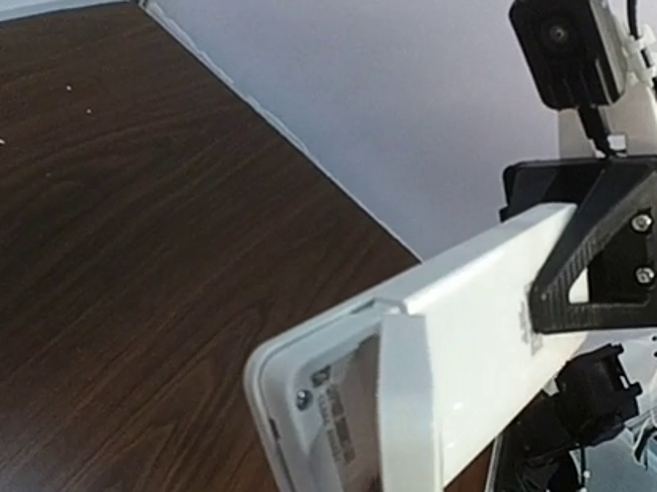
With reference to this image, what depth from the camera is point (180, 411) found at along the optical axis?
1.155 feet

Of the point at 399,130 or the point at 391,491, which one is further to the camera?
the point at 399,130

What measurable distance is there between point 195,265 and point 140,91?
233 mm

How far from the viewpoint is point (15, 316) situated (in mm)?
320

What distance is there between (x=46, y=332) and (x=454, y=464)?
302 mm

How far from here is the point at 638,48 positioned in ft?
0.573

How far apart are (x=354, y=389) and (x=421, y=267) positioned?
0.039 meters

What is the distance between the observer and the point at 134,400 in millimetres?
337

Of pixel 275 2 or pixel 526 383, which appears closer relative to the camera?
pixel 526 383

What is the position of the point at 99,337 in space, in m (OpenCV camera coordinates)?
(-0.163, 0.062, 0.352)

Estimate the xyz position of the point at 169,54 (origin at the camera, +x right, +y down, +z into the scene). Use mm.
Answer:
(-206, -239, 629)

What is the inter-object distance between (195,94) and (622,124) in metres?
0.517

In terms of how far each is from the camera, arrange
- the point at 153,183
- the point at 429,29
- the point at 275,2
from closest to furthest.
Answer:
1. the point at 153,183
2. the point at 429,29
3. the point at 275,2

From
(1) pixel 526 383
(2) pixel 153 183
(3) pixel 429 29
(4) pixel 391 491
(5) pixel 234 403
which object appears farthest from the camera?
(3) pixel 429 29

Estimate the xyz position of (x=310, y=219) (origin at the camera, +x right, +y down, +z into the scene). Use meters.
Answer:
(-0.020, -0.029, 0.587)

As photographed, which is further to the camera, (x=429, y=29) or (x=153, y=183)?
(x=429, y=29)

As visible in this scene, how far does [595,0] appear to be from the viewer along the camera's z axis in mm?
160

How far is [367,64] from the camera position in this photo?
0.645 metres

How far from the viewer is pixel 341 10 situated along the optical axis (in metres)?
0.627

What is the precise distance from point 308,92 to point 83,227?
1.259ft

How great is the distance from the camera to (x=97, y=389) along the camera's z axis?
0.326m

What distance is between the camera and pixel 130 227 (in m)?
0.430

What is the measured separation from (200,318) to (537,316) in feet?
1.042
